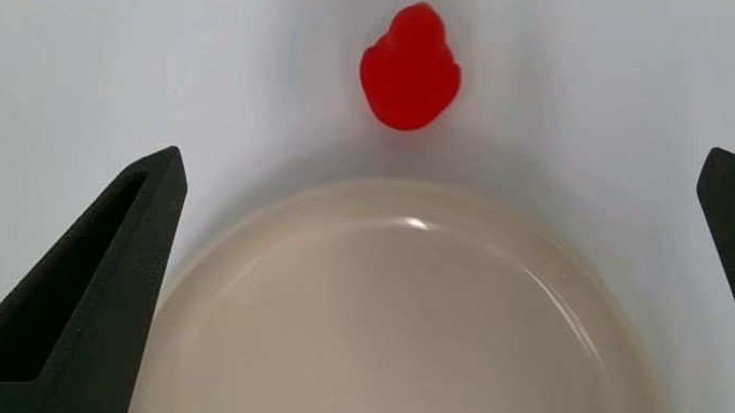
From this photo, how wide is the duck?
46 mm
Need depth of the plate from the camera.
294 mm
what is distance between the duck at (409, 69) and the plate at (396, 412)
150 mm
